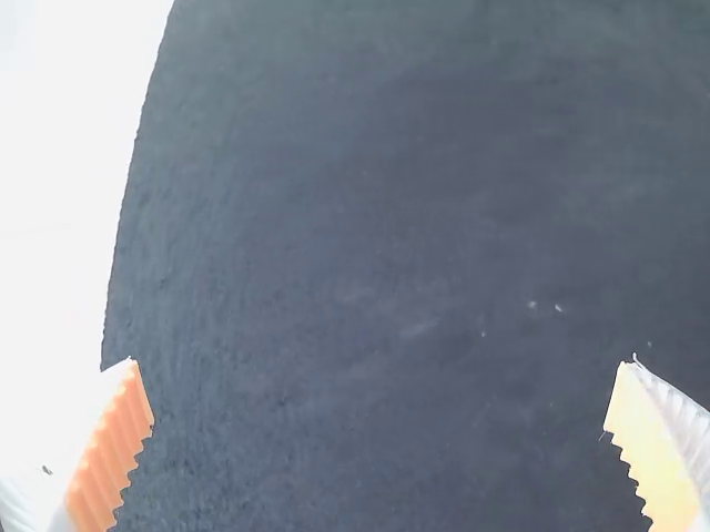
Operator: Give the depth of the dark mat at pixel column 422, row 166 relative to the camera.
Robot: That's 42.1 centimeters.
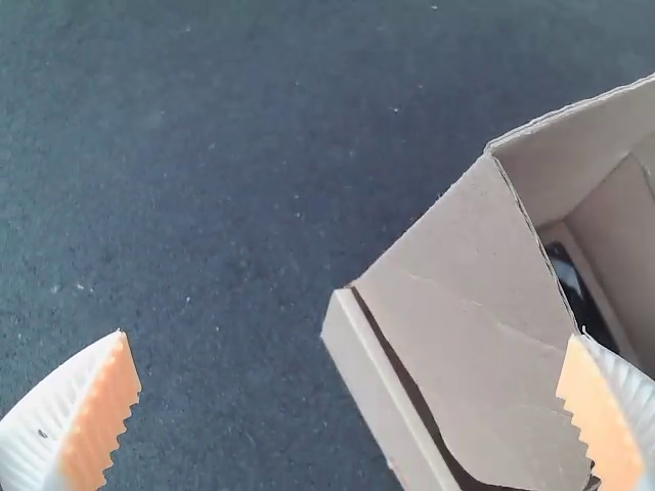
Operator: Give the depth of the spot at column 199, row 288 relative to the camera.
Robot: That's 28.9 centimeters.
